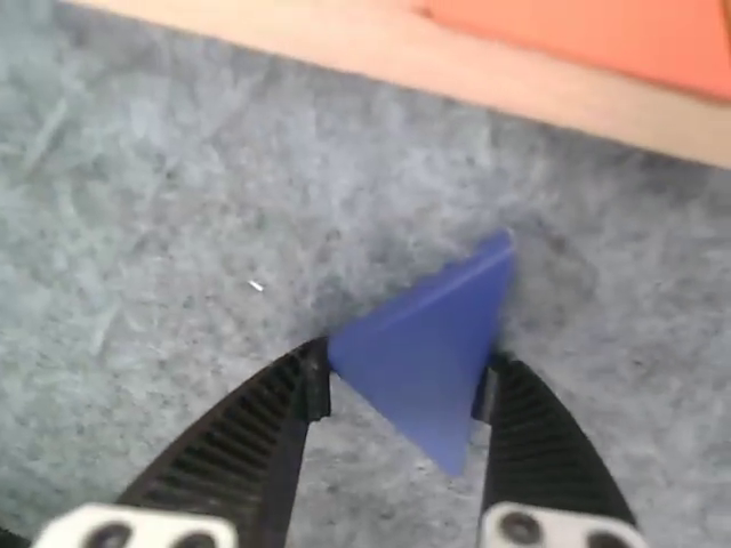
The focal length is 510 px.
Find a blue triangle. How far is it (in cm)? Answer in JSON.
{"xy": [428, 341], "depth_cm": 10.8}
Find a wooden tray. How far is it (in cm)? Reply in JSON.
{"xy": [344, 53], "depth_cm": 7.7}
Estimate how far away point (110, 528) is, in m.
0.070
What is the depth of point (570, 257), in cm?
10.4
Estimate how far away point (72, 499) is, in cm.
14.9
